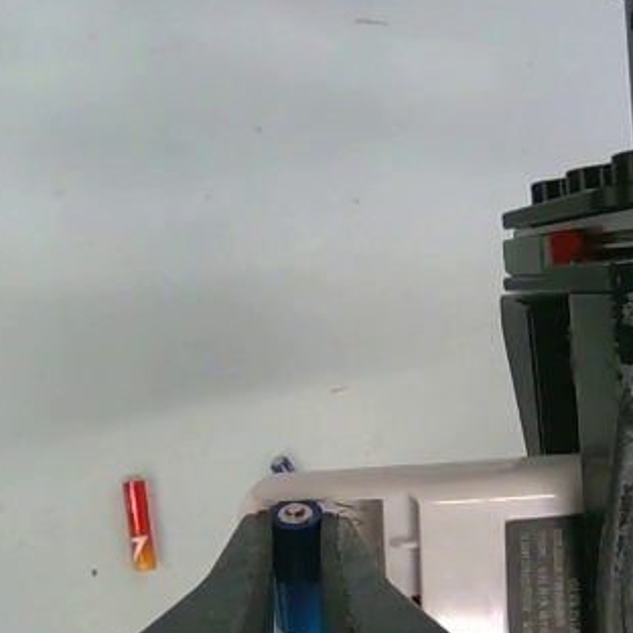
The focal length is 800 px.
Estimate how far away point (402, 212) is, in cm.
48.6
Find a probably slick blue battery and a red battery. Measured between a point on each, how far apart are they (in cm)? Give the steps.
Probably slick blue battery: pixel (297, 522), depth: about 13.3 cm
Red battery: pixel (134, 487), depth: about 37.8 cm
Difference in the image plane: about 8.0 cm
Depth difference = 37.8 - 13.3 = 24.5 cm
Straight-line distance = sqrt(difference in the image plane^2 + depth difference^2) = sqrt(8.0^2 + 24.5^2) = 25.8 cm
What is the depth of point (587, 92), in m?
0.59
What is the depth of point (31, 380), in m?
0.36
